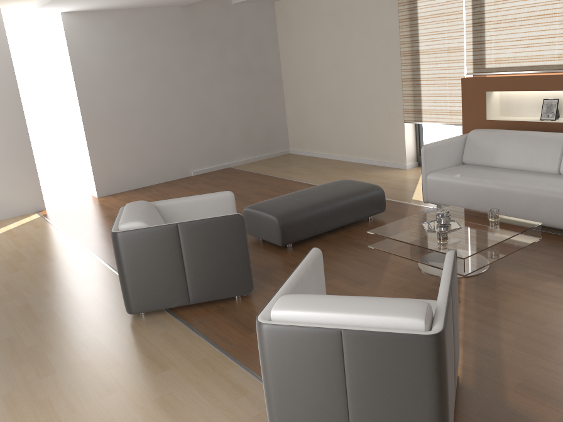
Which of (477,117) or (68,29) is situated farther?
(68,29)

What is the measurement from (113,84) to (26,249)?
2.91 metres

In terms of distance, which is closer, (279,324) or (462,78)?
(279,324)

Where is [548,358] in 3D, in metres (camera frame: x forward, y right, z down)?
(2.95, 1.41, 0.78)

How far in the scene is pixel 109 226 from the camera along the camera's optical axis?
21.0 ft

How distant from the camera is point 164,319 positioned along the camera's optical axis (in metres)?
3.90

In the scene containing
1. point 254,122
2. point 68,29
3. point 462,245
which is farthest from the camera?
point 254,122

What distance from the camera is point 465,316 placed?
3.47m

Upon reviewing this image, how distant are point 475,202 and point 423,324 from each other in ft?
11.1

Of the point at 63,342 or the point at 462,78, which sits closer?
the point at 63,342

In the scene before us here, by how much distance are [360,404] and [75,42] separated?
674 centimetres

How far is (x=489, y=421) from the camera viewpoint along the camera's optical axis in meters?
2.52

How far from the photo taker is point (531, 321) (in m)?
3.33

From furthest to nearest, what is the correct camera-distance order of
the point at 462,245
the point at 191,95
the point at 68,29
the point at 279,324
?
the point at 191,95 > the point at 68,29 > the point at 462,245 > the point at 279,324

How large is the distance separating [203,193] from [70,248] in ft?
7.14

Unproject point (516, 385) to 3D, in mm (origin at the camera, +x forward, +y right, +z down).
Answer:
(2756, 1158, 860)

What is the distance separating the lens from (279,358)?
7.44ft

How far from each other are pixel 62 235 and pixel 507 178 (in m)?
4.70

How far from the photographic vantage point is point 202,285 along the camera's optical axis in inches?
155

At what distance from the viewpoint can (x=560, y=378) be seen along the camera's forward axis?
2764mm

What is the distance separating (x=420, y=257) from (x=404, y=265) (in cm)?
46

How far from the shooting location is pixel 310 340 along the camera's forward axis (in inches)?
86.3

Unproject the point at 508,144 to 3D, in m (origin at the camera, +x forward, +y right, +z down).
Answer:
(5.44, 2.23, -0.66)
